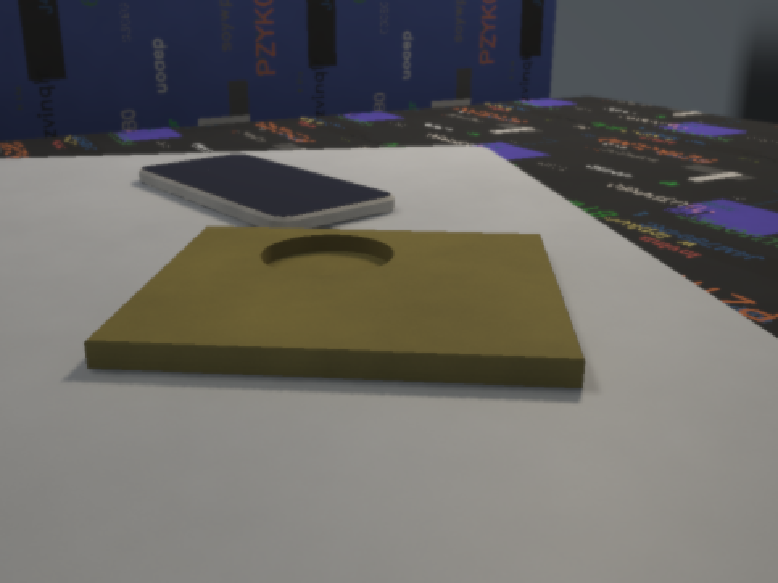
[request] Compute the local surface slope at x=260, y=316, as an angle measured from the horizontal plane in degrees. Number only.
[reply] 0
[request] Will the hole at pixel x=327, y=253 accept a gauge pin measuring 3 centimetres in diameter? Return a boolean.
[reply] true
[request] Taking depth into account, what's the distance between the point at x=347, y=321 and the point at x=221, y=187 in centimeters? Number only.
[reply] 20
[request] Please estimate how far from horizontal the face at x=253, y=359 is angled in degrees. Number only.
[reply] 90
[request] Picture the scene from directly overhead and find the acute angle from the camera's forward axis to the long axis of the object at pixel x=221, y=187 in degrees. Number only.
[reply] 41
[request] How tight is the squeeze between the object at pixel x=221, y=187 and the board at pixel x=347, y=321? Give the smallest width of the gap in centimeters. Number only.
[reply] 2
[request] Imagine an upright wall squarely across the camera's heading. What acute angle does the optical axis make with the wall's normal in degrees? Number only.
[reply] 20
